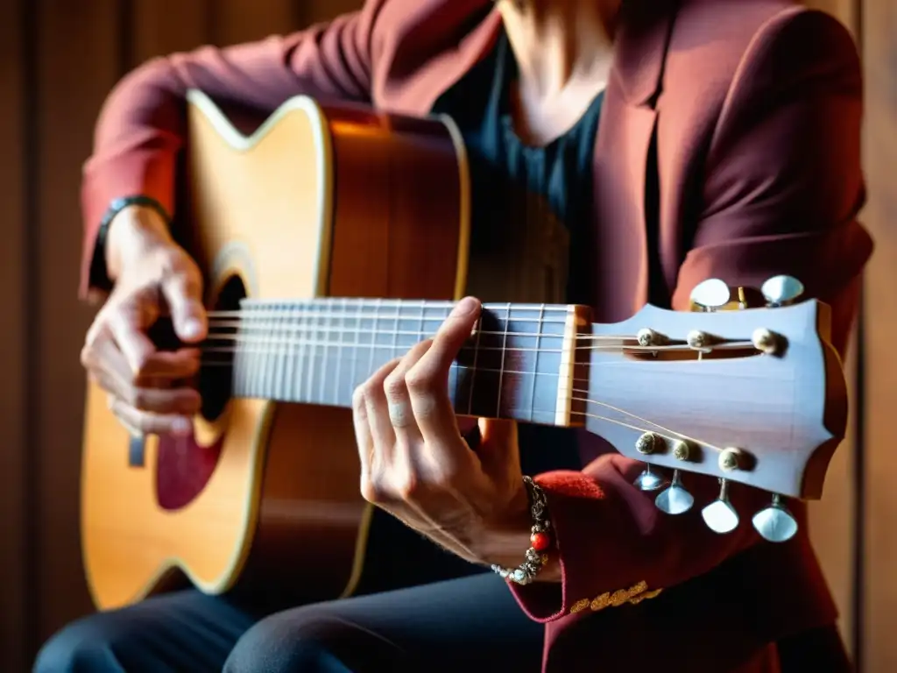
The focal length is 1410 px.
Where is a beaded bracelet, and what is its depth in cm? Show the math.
Location: (534, 538)
Opposite edges: (523, 584), (540, 486)
Size in the image = √((540 - 523)² + (584 - 486)²) = 99 px
Real size ≈ 8.0 cm
Depth = focal length × real size / size in the image = 1410 × 8.0 / 99 = 113.9 cm
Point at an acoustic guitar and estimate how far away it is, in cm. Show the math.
Location: (383, 285)
Opposite edges: (92, 386), (835, 360)
Size in the image = √((835 - 92)² + (386 - 360)²) = 743 px
Real size ≈ 73.6 cm
Depth = focal length × real size / size in the image = 1410 × 73.6 / 743 = 139.7 cm
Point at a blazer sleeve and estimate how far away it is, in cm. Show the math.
Location: (736, 244)
Opposite edges: (601, 606), (844, 28)
Size in the image = √((844 - 601)² + (606 - 28)²) = 627 px
Real size ≈ 53.5 cm
Depth = focal length × real size / size in the image = 1410 × 53.5 / 627 = 120.3 cm
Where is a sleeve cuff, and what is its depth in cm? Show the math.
Location: (584, 552)
Opposite edges: (581, 611), (586, 475)
Size in the image = √((586 - 581)² + (611 - 475)²) = 136 px
Real size ≈ 11.1 cm
Depth = focal length × real size / size in the image = 1410 × 11.1 / 136 = 115.1 cm
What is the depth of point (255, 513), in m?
1.388
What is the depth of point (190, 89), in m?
1.747
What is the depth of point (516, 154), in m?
1.425
